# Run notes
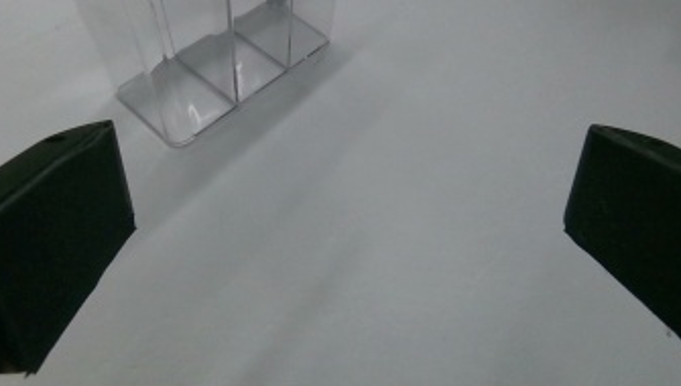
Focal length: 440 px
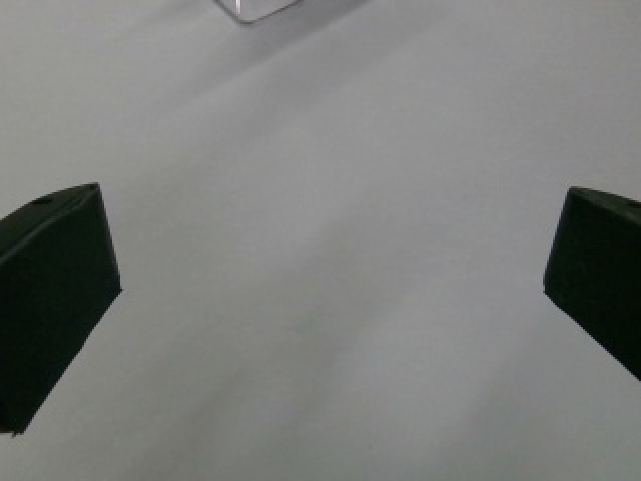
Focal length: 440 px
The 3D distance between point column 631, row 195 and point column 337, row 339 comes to 17.3 centimeters.
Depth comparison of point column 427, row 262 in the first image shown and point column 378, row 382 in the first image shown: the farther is point column 427, row 262 in the first image shown.
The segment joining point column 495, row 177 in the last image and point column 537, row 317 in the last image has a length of 7.3 centimeters.
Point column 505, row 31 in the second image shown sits 27.8 centimeters from the camera.
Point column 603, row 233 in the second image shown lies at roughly 7.9 centimeters from the camera.
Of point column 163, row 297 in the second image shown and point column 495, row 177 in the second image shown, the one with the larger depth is point column 495, row 177 in the second image shown.
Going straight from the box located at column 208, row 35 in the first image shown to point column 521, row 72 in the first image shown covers 20.6 centimeters.
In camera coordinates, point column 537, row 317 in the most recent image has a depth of 18.9 centimeters.
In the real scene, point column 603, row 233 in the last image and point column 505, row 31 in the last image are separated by 24.8 centimeters, point to point.
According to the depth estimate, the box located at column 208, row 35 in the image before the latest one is 19.2 centimeters from the camera.
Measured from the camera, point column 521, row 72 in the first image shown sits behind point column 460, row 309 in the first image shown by 9.0 centimeters.
